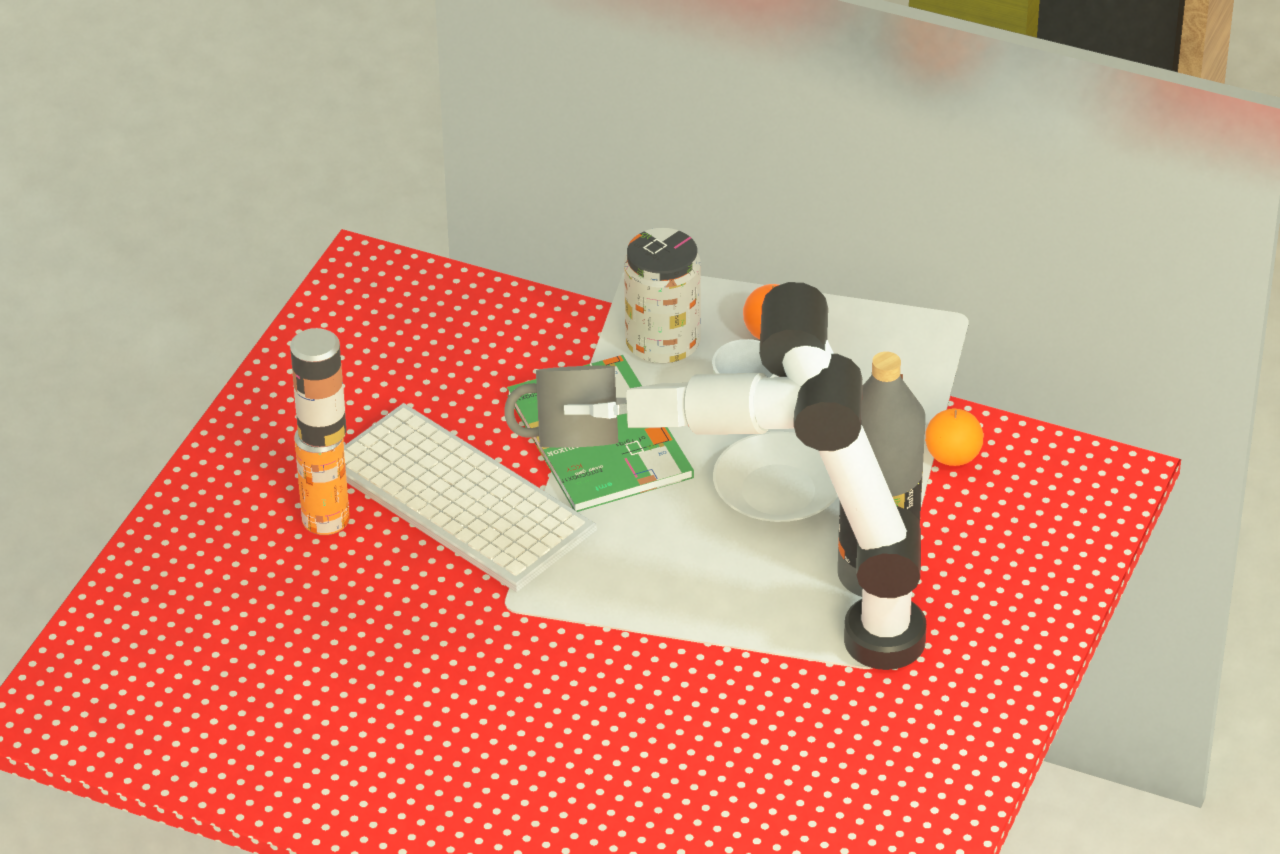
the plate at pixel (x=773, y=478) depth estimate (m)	4.5
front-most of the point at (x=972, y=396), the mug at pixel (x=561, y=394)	mug at pixel (x=561, y=394)
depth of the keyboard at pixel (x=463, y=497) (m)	4.5
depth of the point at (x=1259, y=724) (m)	5.5
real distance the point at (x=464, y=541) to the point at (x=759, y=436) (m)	0.4
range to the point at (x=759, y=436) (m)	4.5
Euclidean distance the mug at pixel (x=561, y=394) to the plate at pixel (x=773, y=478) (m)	0.5
